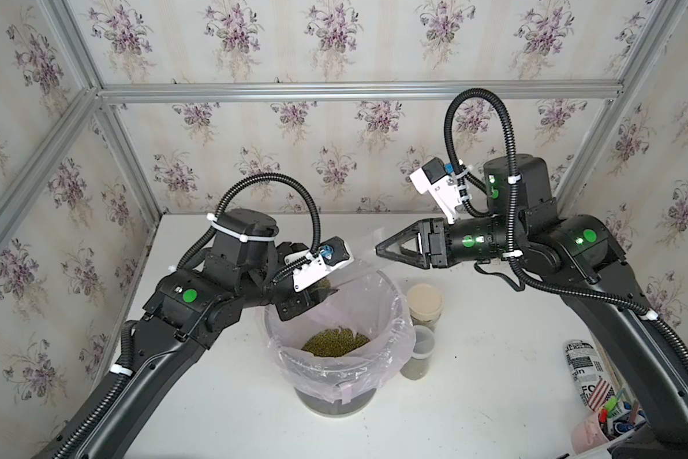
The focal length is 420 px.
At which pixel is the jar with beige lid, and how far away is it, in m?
(426, 307), 0.856 m
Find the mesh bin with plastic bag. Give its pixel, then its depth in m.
(336, 356), 0.659 m
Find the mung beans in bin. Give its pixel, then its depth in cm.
(332, 343), 93.3 cm
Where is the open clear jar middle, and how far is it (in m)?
(417, 368), 0.912 m
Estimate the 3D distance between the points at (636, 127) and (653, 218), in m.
0.223
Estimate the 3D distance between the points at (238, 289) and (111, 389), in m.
0.160
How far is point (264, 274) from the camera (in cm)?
52.0
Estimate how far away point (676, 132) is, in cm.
85.8
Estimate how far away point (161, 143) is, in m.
1.088
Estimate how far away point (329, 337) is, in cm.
93.7
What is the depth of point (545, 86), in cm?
96.8
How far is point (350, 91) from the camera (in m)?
0.961
